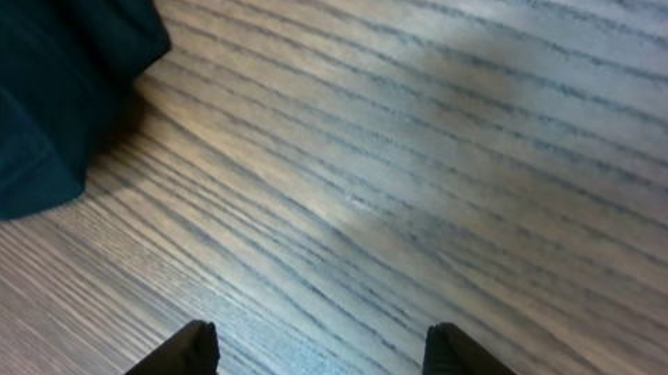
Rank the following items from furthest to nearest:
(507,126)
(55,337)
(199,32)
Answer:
(55,337)
(199,32)
(507,126)

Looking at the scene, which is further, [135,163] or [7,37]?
[135,163]

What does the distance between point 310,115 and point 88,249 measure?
11.1 centimetres

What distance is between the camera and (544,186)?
13.4 centimetres

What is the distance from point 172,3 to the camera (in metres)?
0.16

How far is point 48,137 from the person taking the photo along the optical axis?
5.61 inches

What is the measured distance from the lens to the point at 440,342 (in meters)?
0.09

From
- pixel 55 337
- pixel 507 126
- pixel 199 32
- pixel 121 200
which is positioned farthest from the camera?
pixel 55 337

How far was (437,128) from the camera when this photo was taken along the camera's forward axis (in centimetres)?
13.9

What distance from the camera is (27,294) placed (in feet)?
0.65

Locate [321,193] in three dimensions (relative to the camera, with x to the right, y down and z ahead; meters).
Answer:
(-0.004, 0.002, 0.153)

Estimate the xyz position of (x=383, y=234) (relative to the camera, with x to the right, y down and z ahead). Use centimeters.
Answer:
(1.6, 1.5, 14.9)

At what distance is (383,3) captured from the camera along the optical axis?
5.42 inches

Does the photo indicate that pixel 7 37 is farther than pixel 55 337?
No

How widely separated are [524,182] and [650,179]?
0.105 ft

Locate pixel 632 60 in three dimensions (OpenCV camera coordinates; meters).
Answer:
(0.080, -0.034, 0.123)

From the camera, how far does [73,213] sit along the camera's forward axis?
183 millimetres

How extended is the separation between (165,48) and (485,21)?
0.11 metres

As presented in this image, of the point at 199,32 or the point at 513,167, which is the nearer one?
the point at 513,167

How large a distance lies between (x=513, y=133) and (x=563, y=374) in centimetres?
7.6

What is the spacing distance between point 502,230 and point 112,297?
153mm

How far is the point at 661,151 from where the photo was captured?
0.409ft

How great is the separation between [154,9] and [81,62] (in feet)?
0.10
